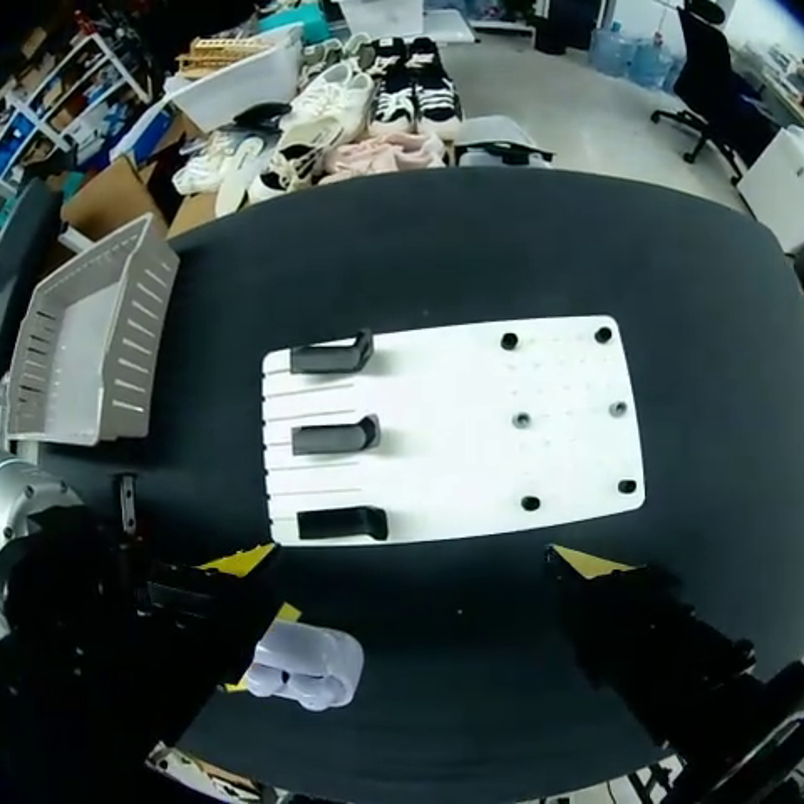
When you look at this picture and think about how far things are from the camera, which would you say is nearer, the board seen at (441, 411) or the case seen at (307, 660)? case
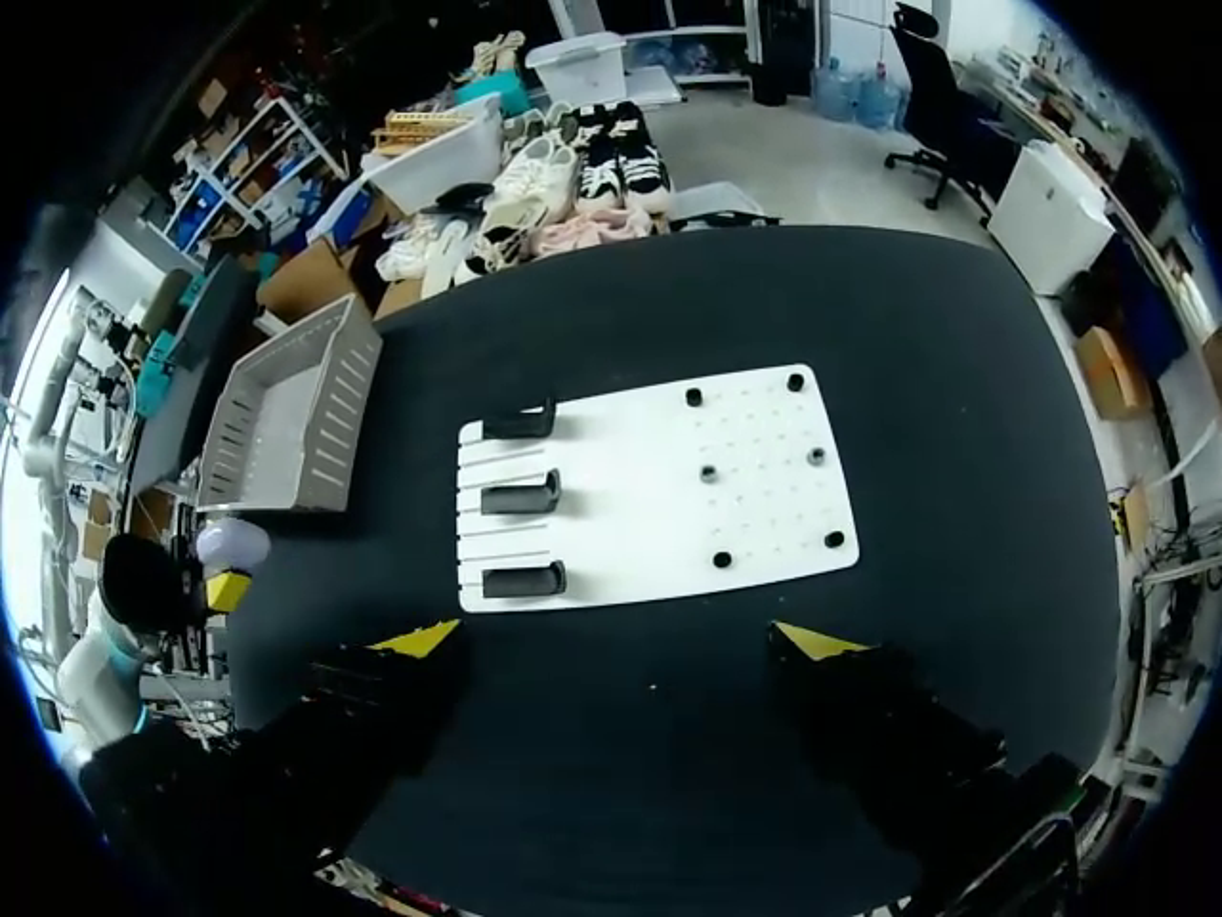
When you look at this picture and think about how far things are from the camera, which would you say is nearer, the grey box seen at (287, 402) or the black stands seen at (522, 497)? black stands
